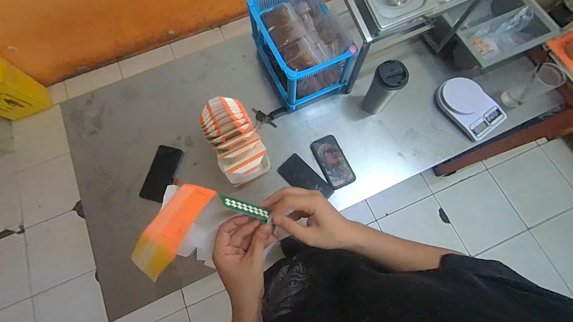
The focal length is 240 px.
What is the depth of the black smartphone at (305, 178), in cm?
73.1
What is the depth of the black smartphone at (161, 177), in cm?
75.3
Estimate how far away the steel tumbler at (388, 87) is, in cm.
71.8
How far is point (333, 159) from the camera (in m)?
0.74
